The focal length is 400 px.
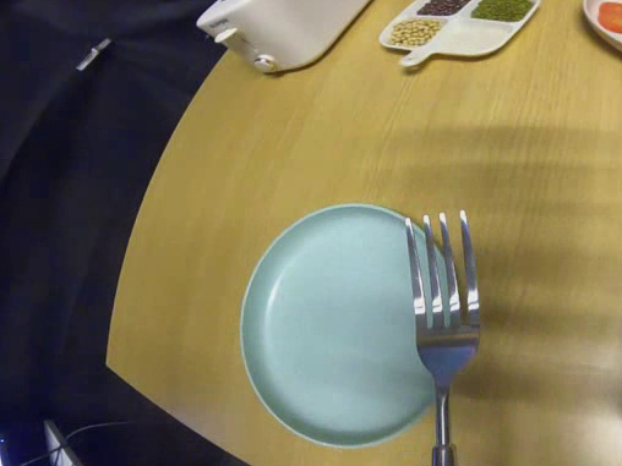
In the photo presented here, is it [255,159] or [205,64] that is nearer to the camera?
[255,159]

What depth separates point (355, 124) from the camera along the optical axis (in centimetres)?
41.4

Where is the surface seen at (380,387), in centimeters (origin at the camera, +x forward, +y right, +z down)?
(28.2, 4.9, 13.4)

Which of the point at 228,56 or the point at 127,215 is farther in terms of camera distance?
the point at 127,215

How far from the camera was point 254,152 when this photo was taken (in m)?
0.500

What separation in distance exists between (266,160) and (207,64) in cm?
75.8

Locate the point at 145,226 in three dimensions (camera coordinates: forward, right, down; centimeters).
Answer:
(61.5, -27.2, -2.6)

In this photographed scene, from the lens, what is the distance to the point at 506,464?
0.206 meters

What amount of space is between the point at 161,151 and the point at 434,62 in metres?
0.847

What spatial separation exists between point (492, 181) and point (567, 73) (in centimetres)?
15.5

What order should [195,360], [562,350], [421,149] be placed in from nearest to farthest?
[562,350] < [421,149] < [195,360]

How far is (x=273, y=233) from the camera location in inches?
16.40

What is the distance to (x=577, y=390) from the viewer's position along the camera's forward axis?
19.7 centimetres

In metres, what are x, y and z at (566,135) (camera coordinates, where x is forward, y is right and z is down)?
(0.272, 0.193, -0.104)

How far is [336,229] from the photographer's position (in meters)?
0.356

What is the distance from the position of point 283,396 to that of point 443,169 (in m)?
0.264

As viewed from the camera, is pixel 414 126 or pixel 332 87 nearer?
pixel 414 126

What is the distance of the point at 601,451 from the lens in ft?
0.556

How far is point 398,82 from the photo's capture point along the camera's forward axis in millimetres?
407

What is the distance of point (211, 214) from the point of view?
1.644 feet

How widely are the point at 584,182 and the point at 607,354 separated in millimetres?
148

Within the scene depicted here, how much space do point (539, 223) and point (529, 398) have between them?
14.7 cm

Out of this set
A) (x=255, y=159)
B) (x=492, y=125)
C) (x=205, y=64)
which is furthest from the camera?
(x=205, y=64)
